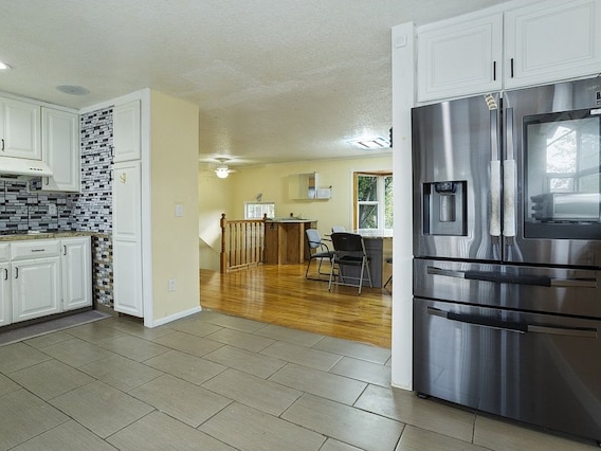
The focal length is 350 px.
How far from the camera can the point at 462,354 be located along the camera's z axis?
1936 millimetres

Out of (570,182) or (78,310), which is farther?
(78,310)

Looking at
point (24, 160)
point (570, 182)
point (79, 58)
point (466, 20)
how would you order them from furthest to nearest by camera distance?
1. point (24, 160)
2. point (79, 58)
3. point (466, 20)
4. point (570, 182)

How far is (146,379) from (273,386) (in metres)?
0.86

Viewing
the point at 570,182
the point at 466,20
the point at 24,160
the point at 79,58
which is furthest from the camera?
the point at 24,160

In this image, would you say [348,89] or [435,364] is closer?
[435,364]

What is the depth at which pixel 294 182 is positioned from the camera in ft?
26.1

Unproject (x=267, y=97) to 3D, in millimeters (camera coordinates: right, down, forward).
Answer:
(-344, -1306, 3523)

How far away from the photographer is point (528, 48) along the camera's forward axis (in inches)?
74.4

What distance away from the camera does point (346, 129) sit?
494cm

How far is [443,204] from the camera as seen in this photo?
203cm

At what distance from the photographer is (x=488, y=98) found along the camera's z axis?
1.87 meters

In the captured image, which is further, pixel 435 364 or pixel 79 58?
pixel 79 58

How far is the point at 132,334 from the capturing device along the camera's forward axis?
3098 mm

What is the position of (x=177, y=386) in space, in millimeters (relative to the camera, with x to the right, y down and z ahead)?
(-790, 1032, 2177)

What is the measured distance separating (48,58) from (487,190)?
10.3ft

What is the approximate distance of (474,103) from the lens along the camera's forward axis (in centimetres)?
191

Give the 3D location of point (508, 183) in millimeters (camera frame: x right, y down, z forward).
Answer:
(1067, -215, 1825)

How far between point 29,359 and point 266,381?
1836 mm

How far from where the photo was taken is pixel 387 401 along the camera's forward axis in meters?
2.06

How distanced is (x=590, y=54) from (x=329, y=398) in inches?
89.9

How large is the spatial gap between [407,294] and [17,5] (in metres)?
2.82

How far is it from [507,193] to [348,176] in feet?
18.6
